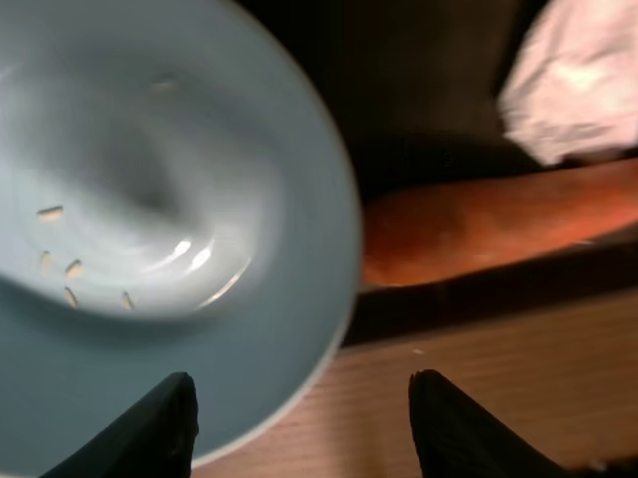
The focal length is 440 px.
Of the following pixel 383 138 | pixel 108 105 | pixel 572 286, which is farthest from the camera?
pixel 572 286

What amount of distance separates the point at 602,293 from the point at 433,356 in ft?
0.240

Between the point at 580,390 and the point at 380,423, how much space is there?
94 millimetres

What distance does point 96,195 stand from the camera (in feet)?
0.400

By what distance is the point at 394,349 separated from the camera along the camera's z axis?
0.559 feet

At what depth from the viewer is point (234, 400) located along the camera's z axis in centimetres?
11.5

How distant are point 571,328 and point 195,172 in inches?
6.42

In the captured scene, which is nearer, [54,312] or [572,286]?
[54,312]

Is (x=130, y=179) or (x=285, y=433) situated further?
(x=285, y=433)

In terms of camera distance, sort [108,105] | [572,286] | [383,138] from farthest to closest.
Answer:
[572,286] → [383,138] → [108,105]

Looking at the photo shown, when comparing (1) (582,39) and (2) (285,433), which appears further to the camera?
(2) (285,433)

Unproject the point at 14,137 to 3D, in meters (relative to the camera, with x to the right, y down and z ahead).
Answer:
(-0.082, -0.027, 0.113)

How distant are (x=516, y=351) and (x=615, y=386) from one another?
0.201 feet

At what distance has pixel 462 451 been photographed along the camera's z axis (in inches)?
2.69

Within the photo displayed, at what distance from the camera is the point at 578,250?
168mm

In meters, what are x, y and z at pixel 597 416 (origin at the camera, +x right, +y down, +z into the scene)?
(0.131, 0.084, 0.208)

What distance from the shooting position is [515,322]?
0.580 ft

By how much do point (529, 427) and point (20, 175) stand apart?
0.737ft

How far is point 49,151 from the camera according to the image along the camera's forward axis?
0.379 feet

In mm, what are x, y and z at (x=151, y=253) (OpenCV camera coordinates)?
(-51, 4, 130)

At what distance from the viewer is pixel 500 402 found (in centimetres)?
19.2

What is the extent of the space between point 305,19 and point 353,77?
0.021 metres

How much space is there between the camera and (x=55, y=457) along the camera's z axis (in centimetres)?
11.8
